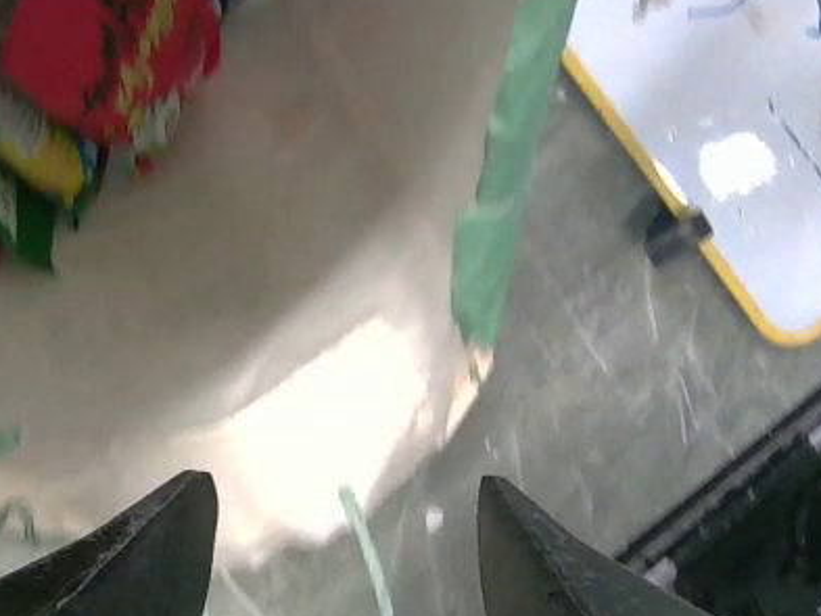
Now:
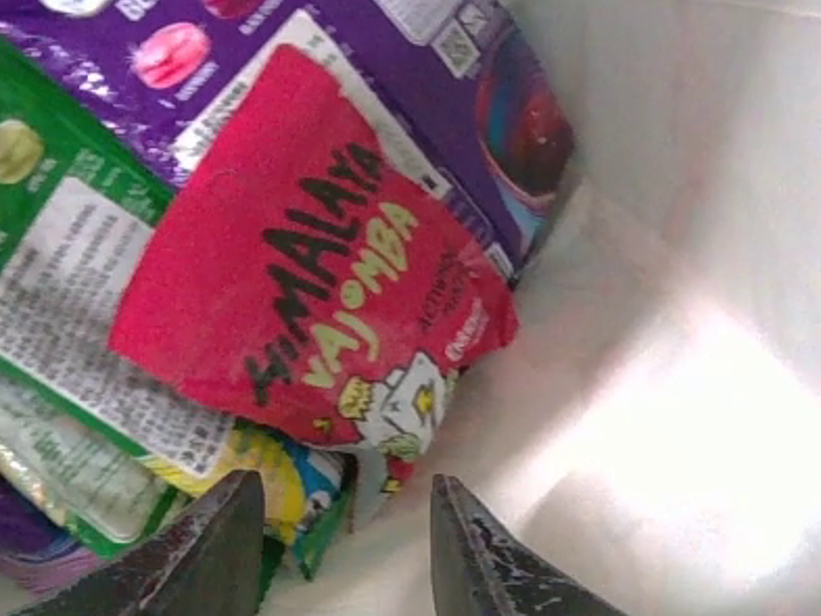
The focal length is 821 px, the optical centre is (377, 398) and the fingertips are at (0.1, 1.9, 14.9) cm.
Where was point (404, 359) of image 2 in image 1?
[165, 92]
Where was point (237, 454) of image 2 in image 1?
[49, 143]
